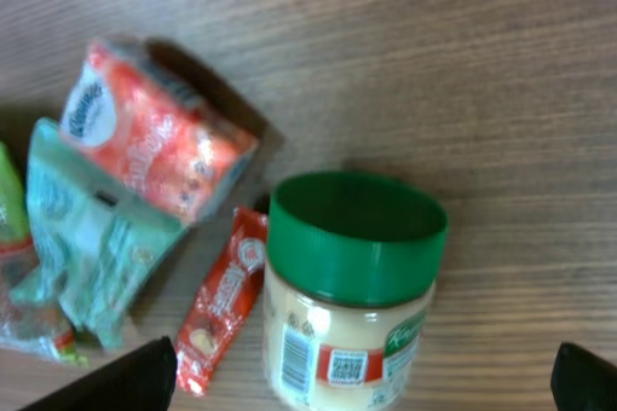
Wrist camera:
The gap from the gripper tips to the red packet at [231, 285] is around 12.8 centimeters.
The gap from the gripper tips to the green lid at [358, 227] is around 4.4 centimeters.
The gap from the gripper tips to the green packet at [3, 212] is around 22.9 centimeters.
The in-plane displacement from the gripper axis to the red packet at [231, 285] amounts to 6.9 centimeters to the left and 4.6 centimeters down.
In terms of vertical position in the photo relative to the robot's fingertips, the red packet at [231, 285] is further up.
